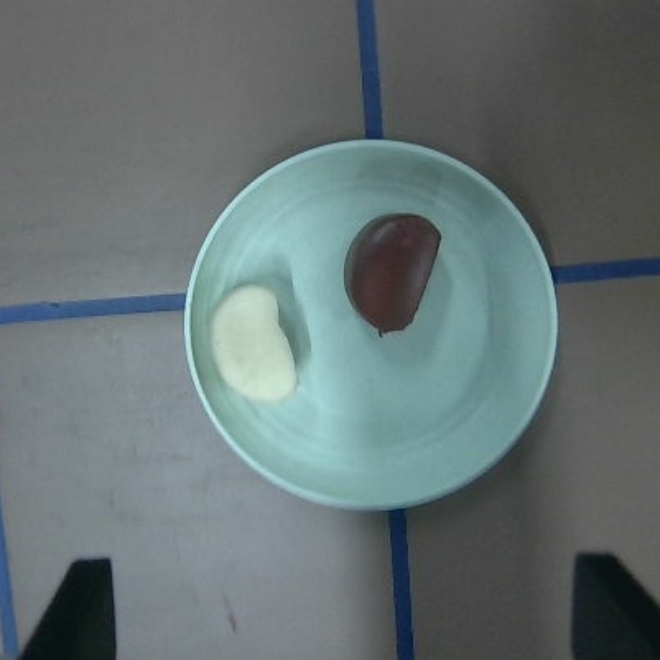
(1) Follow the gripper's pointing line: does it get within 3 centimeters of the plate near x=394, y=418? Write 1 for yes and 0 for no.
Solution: 0
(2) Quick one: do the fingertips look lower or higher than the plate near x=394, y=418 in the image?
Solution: lower
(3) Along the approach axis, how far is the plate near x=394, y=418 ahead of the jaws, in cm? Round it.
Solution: ~28 centimeters
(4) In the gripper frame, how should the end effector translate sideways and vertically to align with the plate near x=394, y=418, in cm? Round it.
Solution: right 5 centimeters, down 4 centimeters
